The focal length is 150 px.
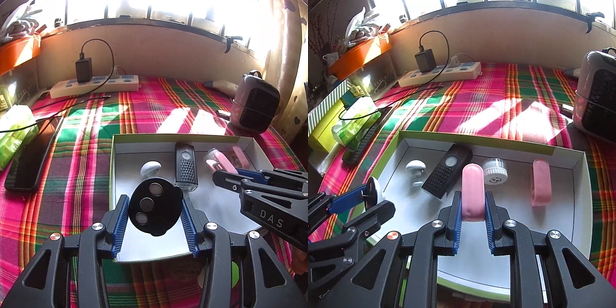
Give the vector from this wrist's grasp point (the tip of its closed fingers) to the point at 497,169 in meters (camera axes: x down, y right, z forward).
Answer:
(-0.026, 0.024, 0.007)

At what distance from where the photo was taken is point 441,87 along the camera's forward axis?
0.33 metres

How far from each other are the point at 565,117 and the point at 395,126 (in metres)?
0.31

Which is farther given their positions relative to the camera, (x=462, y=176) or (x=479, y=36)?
(x=479, y=36)

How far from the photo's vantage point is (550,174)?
144mm

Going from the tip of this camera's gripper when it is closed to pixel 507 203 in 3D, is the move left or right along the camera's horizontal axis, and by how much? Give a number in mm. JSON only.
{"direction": "right", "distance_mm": 36}

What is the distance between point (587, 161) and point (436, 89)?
1.112 ft

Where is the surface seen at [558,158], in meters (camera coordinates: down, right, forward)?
(0.003, 0.105, 0.134)

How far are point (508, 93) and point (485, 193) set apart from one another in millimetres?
225

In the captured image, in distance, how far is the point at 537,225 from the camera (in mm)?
117

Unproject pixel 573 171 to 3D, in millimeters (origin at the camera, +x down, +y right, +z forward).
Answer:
(20, 131, 134)

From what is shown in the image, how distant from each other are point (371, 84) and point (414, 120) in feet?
1.08

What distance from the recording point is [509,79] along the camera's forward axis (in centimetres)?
30.0

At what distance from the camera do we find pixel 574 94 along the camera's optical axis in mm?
236

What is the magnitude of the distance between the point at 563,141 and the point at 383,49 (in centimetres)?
57.6

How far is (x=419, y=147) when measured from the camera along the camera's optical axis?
0.21 meters

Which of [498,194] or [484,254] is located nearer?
[484,254]

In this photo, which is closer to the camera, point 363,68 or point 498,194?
point 498,194

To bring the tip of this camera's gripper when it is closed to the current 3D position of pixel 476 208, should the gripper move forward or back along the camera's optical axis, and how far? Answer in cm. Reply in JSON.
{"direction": "back", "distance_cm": 2.8}

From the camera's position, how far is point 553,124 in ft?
0.63

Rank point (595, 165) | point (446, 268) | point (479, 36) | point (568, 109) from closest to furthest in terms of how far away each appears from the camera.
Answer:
point (446, 268)
point (595, 165)
point (568, 109)
point (479, 36)

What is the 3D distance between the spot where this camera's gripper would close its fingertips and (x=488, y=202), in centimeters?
3.0

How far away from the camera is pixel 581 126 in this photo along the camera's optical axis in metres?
0.16

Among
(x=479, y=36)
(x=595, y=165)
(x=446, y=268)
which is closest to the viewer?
(x=446, y=268)

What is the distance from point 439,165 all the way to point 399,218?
81 mm

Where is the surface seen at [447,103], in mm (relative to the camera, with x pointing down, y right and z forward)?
(-99, -29, 275)

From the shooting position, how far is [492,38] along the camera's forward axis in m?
0.33
